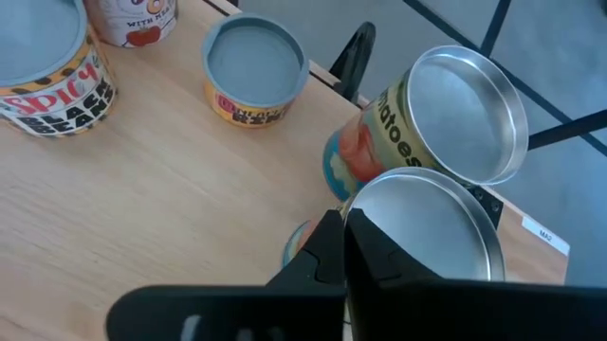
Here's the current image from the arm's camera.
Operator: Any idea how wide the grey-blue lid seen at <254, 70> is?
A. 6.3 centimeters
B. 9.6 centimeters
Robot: A
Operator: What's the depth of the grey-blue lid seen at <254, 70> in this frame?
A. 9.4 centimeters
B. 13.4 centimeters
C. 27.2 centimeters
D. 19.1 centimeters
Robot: D
